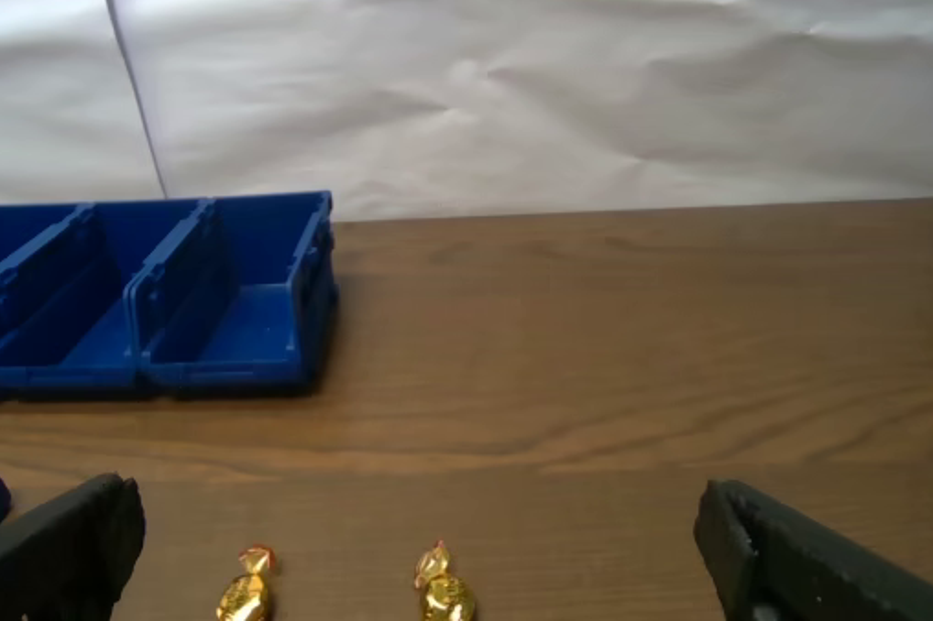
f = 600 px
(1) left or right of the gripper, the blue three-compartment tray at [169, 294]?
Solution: left
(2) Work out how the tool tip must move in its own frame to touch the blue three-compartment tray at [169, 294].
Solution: left by 16.6 cm, down by 10.3 cm, forward by 25.6 cm
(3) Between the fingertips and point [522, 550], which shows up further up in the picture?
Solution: the fingertips
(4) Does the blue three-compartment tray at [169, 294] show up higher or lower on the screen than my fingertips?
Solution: higher
